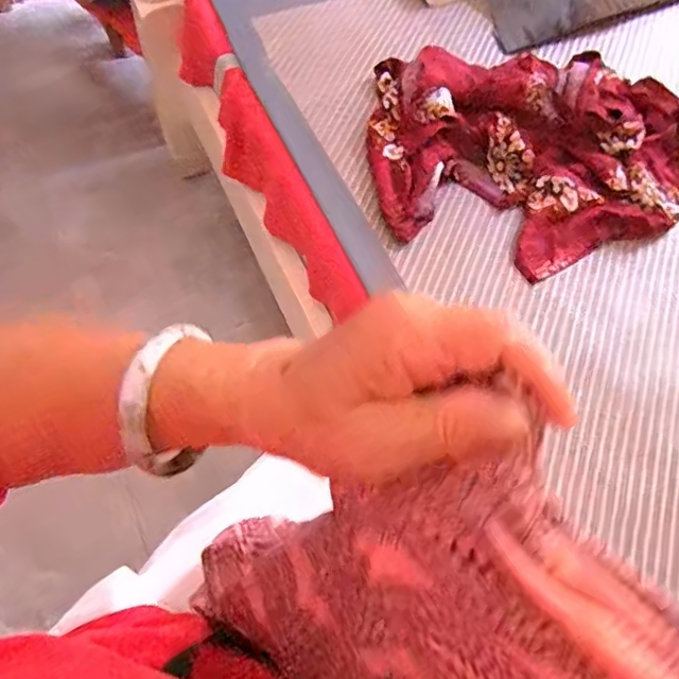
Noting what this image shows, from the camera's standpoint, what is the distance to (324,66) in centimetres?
82.4

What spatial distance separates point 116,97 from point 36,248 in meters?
0.38

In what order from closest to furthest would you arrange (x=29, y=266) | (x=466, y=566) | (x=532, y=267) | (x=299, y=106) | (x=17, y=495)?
(x=466, y=566) < (x=532, y=267) < (x=299, y=106) < (x=17, y=495) < (x=29, y=266)

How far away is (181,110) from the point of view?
43.54 inches

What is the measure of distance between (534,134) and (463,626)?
1.888 feet

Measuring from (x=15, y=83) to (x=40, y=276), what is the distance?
42.3 cm

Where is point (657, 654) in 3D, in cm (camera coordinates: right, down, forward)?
(8.2, 8.1, 16.1)

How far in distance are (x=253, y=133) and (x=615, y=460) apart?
53.4 centimetres

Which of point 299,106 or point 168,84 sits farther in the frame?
point 168,84

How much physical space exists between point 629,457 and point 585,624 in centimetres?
42.0

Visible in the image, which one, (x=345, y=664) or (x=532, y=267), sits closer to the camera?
(x=345, y=664)

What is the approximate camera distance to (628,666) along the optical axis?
0.16 meters

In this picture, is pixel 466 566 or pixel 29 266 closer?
pixel 466 566

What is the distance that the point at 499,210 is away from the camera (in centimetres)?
66.7

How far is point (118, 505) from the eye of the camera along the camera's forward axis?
40.54 inches

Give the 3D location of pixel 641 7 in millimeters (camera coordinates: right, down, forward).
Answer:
(412, -454, 801)

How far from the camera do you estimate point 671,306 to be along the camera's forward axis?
0.62 meters

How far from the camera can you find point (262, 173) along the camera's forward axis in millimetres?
734

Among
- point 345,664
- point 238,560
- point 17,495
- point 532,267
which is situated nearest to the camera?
point 345,664

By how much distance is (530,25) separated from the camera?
2.496ft

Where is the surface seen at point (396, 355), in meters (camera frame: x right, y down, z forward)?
(0.020, 0.005, 0.214)

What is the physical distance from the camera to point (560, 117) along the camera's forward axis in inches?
26.09

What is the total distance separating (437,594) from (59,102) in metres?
1.38
